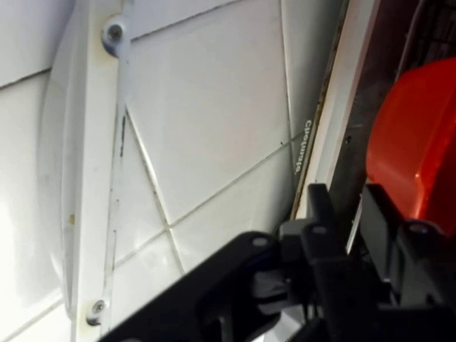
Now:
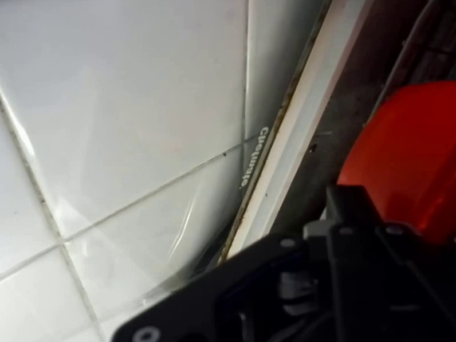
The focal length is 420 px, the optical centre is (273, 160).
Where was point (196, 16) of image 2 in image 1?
[247, 42]
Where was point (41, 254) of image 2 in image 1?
[155, 237]
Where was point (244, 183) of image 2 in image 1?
[298, 169]
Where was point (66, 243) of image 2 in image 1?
[170, 229]
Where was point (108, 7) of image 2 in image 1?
[191, 43]
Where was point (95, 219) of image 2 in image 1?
[189, 208]
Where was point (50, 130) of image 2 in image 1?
[158, 137]
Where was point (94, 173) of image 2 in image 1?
[186, 170]
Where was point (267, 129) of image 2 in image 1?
[310, 121]
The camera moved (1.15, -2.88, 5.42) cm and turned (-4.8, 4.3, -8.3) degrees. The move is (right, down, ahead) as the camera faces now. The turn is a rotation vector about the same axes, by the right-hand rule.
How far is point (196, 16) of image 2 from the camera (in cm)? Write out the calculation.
In image 1: (247, 42)
Lens distortion: small
With the camera's turn undone = (247, 42) rotated by (4.8, -4.3, 8.3) degrees = (235, -3)
Shift in x = 235 - 196 = 39 px
Pixels from centre = 235 - 273 = -38 px
Depth = (focal length * move right - pixels from centre * move ahead) / shift = (420 * 1.15 - (-38) * 5.42) / 39 = (483 - (-205.96)) / 39 = 688.96 / 39 = 17.7 cm
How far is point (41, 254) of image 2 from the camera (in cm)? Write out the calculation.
In image 1: (155, 237)
Lens distortion: small
With the camera's turn undone = (155, 237) rotated by (4.8, -4.3, 8.3) degrees = (114, 182)
Shift in x = 114 - 41 = 73 px
Pixels from centre = 114 - 273 = -159 px
Depth = (focal length * move right - pixels from centre * move ahead) / shift = (420 * 1.15 - (-159) * 5.42) / 73 = (483 - (-861.78)) / 73 = 1344.78 / 73 = 18.4 cm
